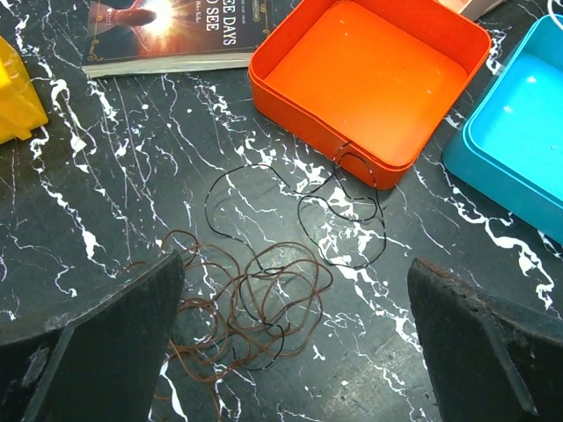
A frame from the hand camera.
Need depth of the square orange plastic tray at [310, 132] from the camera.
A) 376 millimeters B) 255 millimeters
A)
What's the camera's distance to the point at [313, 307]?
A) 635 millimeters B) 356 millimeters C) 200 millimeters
B)
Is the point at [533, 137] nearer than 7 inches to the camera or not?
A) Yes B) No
B)
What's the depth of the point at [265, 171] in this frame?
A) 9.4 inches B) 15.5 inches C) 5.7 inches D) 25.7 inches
B)
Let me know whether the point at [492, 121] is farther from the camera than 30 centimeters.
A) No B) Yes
B)
